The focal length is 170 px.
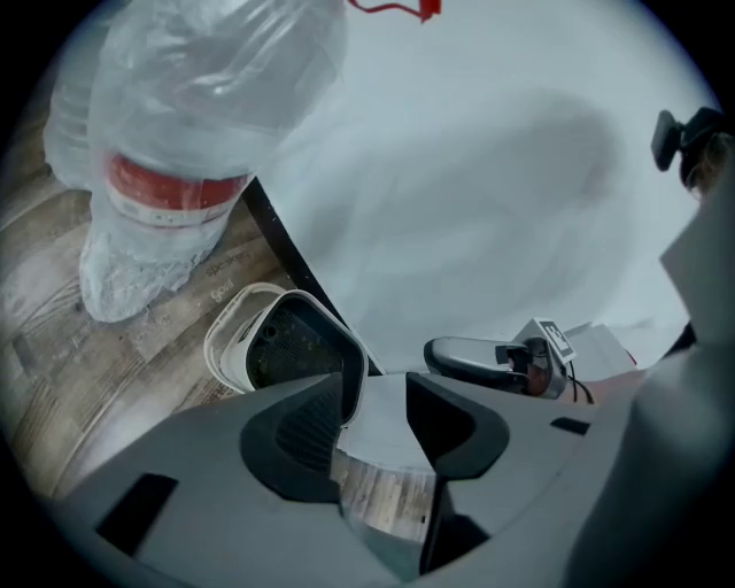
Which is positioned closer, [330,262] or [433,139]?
[433,139]

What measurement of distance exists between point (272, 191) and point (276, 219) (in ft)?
0.247

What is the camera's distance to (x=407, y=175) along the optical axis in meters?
0.294

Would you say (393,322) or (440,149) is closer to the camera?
(440,149)

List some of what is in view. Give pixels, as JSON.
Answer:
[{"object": "container", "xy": [283, 339]}]

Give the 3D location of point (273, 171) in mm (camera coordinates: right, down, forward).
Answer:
(-233, -302, 346)

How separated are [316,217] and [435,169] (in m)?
0.281

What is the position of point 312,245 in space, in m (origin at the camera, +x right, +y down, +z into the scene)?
(-0.143, -0.125, 0.429)

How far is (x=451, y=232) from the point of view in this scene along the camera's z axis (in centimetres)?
32.5

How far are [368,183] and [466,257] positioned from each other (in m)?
0.261

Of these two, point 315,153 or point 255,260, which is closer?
point 315,153

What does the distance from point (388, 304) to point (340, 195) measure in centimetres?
29.3

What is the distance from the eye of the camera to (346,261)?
0.428m

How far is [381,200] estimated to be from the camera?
0.332 meters

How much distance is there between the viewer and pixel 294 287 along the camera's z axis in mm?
483

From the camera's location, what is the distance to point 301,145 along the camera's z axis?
0.303m

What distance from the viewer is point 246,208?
380 millimetres

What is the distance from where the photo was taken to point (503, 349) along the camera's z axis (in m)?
0.130
